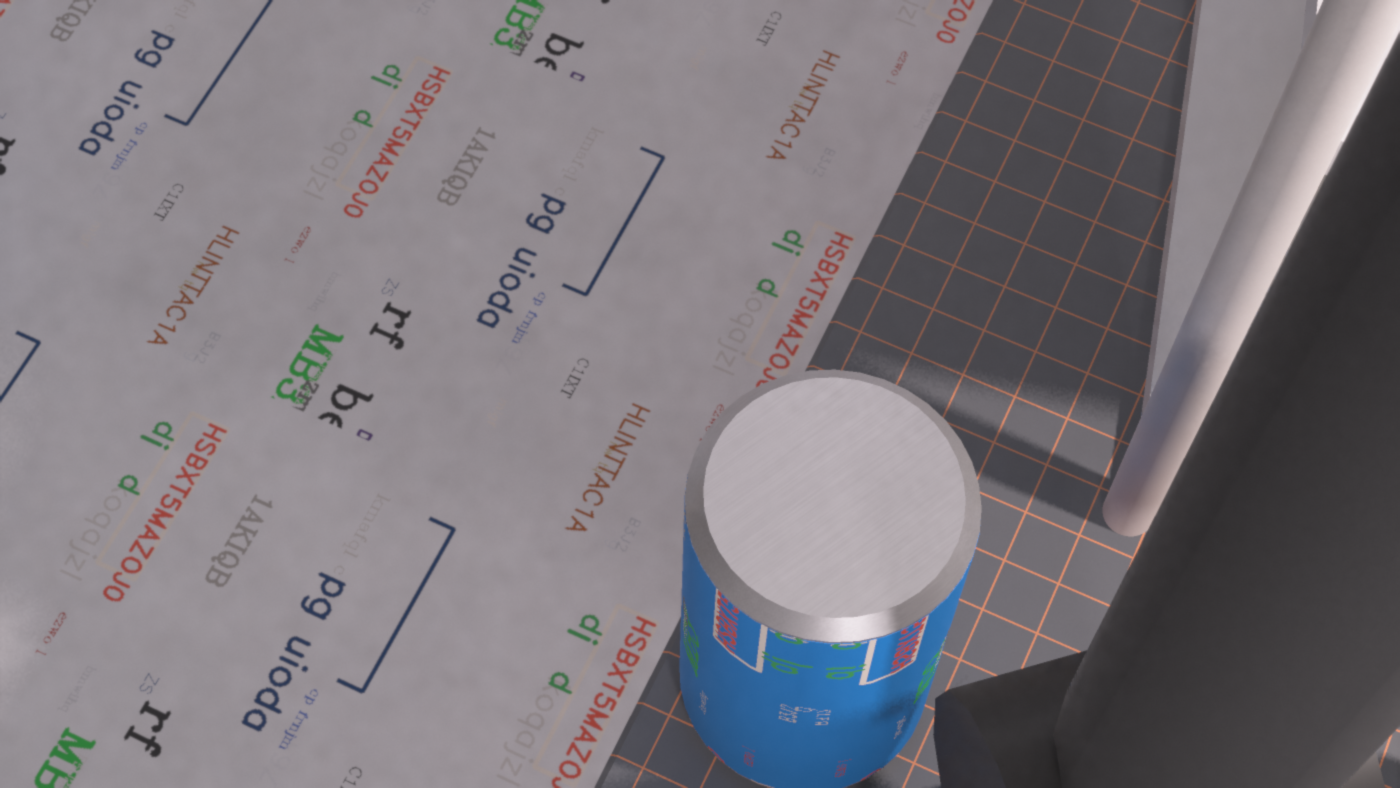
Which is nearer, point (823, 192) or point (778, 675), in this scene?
point (778, 675)

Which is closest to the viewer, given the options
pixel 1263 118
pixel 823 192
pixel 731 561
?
pixel 731 561

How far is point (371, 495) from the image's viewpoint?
4.551 ft

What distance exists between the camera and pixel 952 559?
50.6cm

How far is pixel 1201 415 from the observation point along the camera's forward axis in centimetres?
57.4

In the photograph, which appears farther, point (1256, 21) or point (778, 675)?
point (1256, 21)

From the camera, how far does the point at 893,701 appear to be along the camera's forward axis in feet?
1.809

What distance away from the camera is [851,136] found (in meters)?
1.505

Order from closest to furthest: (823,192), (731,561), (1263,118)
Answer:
(731,561)
(1263,118)
(823,192)

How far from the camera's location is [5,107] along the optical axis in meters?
1.503

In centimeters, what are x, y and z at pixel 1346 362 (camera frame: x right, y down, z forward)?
(7.3, -0.4, 26.2)

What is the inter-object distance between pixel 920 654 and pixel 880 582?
3.6 cm

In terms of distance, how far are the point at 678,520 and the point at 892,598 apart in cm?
88.5

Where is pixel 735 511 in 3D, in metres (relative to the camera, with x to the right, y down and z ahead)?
(0.008, 0.026, 0.509)

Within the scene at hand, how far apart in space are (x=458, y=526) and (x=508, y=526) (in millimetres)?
30

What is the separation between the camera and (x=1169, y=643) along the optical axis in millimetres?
349

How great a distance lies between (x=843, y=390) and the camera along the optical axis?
523 mm

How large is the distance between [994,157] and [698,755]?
0.676 feet

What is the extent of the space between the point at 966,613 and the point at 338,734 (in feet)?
2.485

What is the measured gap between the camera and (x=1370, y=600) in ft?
0.973

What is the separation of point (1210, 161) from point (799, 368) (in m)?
0.757

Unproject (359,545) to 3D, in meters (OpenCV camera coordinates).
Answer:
(-0.202, 0.090, 1.373)
